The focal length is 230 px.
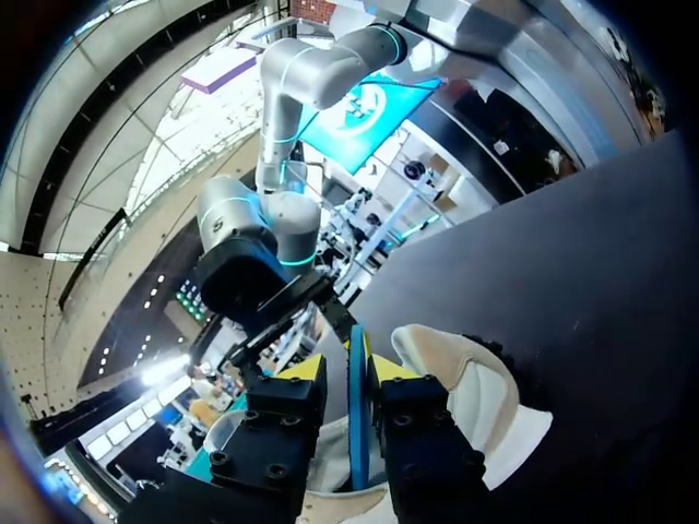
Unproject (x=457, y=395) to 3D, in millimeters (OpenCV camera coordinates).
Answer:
(50, 58, 85)

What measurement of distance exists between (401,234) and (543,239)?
4.64 meters

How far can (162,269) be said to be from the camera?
16.348 feet

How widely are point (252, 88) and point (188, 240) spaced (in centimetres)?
432.0

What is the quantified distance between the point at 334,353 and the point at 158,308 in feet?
23.92

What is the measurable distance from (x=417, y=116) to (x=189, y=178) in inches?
227.17

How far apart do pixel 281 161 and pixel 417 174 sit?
290.4cm

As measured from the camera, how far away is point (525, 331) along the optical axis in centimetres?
16.0

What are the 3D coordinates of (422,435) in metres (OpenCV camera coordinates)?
(0.024, 0.054, 0.057)

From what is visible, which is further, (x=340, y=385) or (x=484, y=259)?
(x=340, y=385)

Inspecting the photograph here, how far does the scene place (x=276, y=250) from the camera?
29.2 centimetres

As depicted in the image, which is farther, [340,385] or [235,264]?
[340,385]

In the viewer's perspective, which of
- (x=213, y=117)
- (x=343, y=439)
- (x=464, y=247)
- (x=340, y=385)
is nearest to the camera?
(x=343, y=439)

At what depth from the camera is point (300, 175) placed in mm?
647

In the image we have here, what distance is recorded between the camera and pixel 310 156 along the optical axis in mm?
4781

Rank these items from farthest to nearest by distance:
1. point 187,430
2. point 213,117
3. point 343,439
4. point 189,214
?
1. point 189,214
2. point 213,117
3. point 187,430
4. point 343,439

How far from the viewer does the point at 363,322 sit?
653 mm

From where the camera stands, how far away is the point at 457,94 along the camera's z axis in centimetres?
127.3

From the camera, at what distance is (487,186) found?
1581 mm

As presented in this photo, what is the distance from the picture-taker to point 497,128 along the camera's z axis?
1324 mm

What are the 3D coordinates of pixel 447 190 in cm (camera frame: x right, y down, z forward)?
(89.3, -69.1, 185.9)

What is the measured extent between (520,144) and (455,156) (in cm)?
61.4
